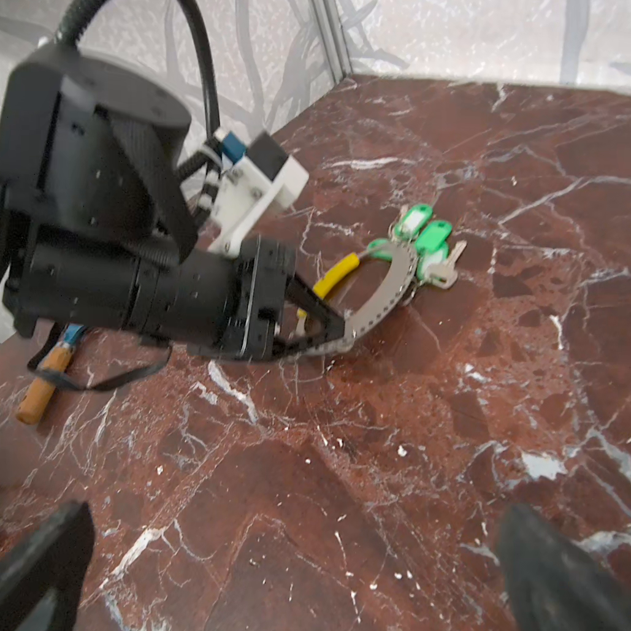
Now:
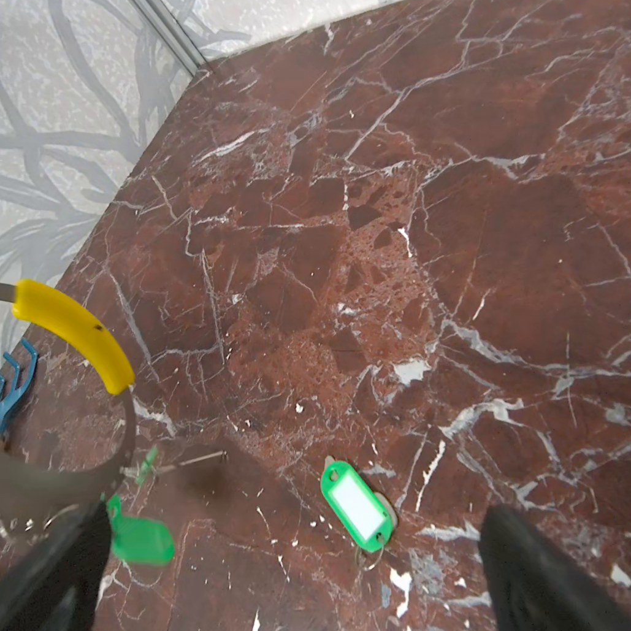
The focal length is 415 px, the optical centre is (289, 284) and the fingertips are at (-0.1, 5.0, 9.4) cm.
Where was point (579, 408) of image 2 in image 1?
out of view
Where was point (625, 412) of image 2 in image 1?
out of view
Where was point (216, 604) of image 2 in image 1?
[271, 609]
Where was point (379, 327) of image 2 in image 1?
[511, 407]
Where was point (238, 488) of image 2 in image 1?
[318, 503]
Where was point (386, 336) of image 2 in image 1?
[518, 419]
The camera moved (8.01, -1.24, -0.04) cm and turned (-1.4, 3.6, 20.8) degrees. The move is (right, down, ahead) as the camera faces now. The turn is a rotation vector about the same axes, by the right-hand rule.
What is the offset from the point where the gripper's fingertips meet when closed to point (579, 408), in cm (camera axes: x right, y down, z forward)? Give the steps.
In image 1: out of view, so can't triangulate
Depth by eye ≈ 19.4 cm
Right of the camera ≈ 13.6 cm
Down from the camera ≈ 5.4 cm
Offset = (right, down, depth) − fingertips = (13.6, 5.4, 19.4) − (-0.1, 5.0, 9.4) = (13.7, 0.4, 10.0) cm
Between the fingers? no
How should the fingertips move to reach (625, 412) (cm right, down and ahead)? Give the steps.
In image 1: out of view, so can't triangulate
Depth by eye ≈ 18.4 cm
Right of the camera ≈ 15.0 cm
Down from the camera ≈ 5.3 cm
Offset = (right, down, depth) − fingertips = (15.0, 5.3, 18.4) − (-0.1, 5.0, 9.4) = (15.1, 0.3, 9.0) cm
Between the fingers? no
